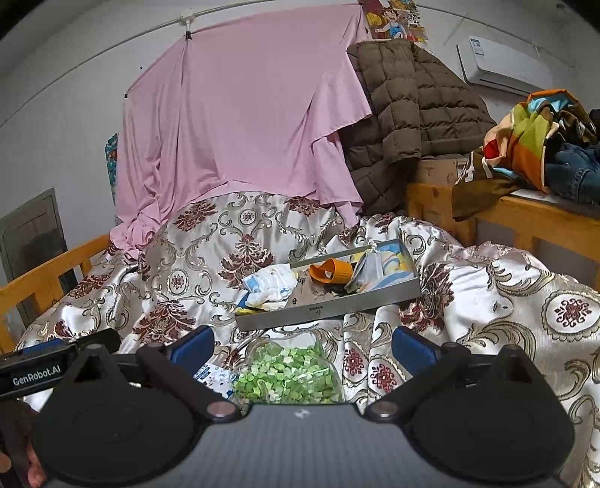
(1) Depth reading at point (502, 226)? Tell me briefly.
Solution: I'd estimate 16.5 inches.
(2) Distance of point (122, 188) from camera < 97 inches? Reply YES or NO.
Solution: YES
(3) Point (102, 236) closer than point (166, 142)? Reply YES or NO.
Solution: YES
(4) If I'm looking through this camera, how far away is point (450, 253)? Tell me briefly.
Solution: Point (450, 253) sits about 20.3 inches away.
